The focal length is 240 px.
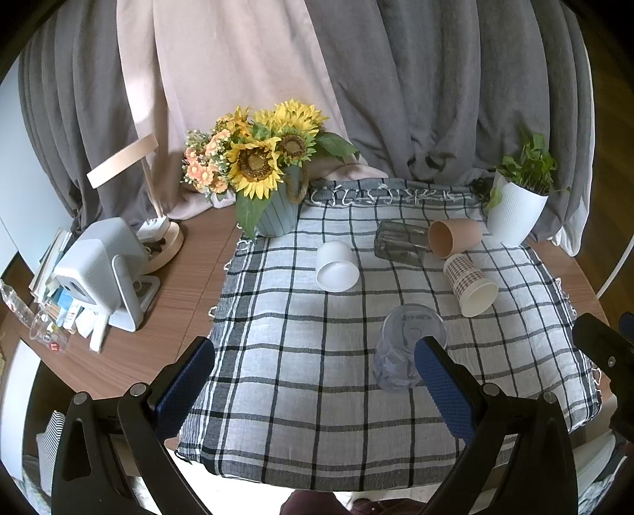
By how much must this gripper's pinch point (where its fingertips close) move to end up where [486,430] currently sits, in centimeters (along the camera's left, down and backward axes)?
(-5.0, 1.2, 8.5)

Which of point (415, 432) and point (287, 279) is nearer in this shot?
point (415, 432)

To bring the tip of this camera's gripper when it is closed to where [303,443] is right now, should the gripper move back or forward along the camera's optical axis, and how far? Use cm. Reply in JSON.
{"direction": "forward", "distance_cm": 10.7}

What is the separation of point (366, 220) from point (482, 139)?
1.304 feet

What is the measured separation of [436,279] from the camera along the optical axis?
0.39 m

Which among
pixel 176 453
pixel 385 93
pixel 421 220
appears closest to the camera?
pixel 176 453

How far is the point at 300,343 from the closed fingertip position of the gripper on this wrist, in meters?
0.22

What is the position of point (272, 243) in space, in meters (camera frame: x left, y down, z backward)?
(0.088, -0.052, -0.502)

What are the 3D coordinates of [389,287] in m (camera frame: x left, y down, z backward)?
(-0.125, 0.030, -0.393)

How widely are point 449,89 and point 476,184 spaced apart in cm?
27.0

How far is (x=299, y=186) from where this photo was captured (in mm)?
454

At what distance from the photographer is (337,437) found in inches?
9.45

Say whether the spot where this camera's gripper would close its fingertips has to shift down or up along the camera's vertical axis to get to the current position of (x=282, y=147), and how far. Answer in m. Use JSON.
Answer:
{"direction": "up", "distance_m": 0.215}

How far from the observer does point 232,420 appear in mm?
261

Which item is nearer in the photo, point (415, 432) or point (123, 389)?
point (415, 432)

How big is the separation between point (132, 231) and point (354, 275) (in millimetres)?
403

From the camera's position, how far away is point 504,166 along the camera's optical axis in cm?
34.0

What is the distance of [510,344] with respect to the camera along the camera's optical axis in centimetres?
28.2

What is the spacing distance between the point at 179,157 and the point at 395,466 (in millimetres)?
806

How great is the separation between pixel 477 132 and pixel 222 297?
711 millimetres

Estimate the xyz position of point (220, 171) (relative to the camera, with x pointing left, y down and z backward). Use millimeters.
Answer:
(138, -143, -320)

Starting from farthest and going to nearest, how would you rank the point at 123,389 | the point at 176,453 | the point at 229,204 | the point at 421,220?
the point at 229,204 → the point at 421,220 → the point at 123,389 → the point at 176,453

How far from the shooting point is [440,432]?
8.72 inches

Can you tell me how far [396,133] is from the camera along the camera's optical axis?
459mm

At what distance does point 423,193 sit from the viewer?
1.823 feet

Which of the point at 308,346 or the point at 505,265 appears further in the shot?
the point at 505,265

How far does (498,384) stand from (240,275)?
47.4 cm
